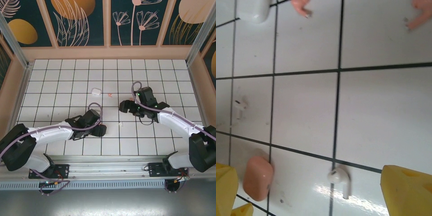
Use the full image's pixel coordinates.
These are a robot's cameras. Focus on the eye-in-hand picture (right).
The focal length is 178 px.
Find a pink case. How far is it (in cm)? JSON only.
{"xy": [258, 177], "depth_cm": 24.4}
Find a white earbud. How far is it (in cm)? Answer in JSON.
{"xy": [341, 177], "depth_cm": 18.4}
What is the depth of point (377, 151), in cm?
17.2
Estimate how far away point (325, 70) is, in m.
0.205
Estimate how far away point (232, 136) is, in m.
0.308
